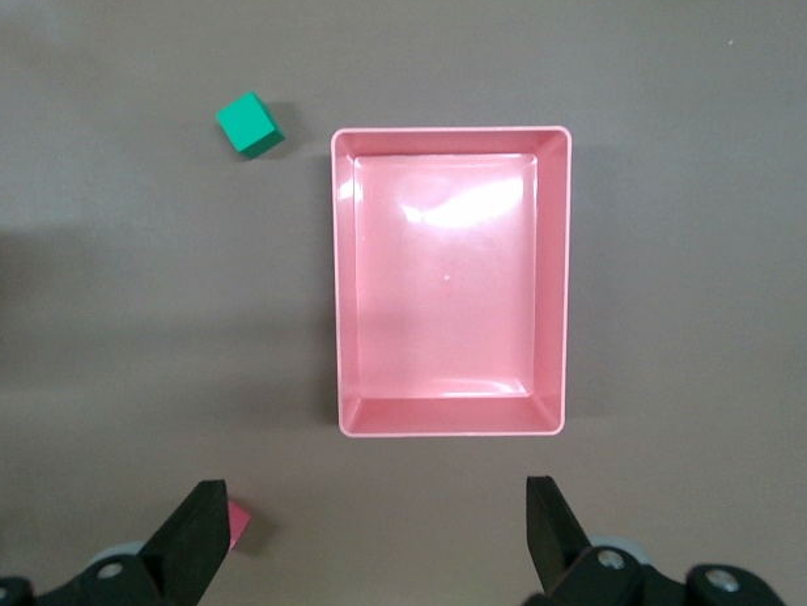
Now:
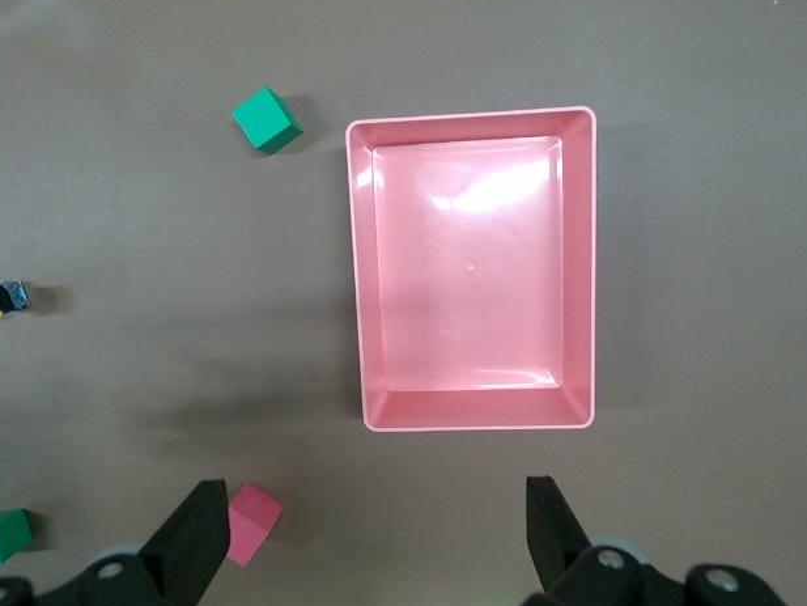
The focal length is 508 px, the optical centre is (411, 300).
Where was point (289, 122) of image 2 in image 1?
[273, 127]
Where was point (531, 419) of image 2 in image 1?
[504, 426]
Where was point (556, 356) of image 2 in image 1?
[527, 367]
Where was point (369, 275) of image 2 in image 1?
[348, 282]
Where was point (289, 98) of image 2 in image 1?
[274, 104]
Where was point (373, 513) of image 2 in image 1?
[343, 521]
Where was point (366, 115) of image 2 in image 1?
[350, 124]
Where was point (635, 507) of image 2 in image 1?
[598, 513]
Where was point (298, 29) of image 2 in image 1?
[285, 37]
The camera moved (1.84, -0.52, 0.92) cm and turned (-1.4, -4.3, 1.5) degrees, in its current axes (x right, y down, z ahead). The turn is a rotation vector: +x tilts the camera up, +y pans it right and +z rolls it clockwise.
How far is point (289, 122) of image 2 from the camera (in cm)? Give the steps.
Match in image 1: (273, 127)
Lens distortion: small
Corrected for the turn = (273, 127) rotated by (1.4, 4.3, -1.5) degrees = (308, 119)
Disparity in x = 308 − 289 = 19 px
Pixels from centre = 308 − 411 = -103 px
Depth = (focal length × move right − pixels from centre × move ahead) / disparity = (508 × 1.84 − (-103) × 0.92) / 19 = (934.72 − (-94.76)) / 19 = 1029.48 / 19 = 54.2 cm
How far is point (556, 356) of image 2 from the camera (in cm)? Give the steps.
Match in image 1: (527, 367)
Lens distortion: small
Corrected for the turn = (527, 367) rotated by (1.4, 4.3, -1.5) degrees = (569, 352)
Disparity in x = 569 − 556 = 13 px
Pixels from centre = 569 − 411 = 158 px
Depth = (focal length × move right − pixels from centre × move ahead) / disparity = (508 × 1.84 − 158 × 0.92) / 13 = (934.72 − 145.36) / 13 = 789.36 / 13 = 60.7 cm
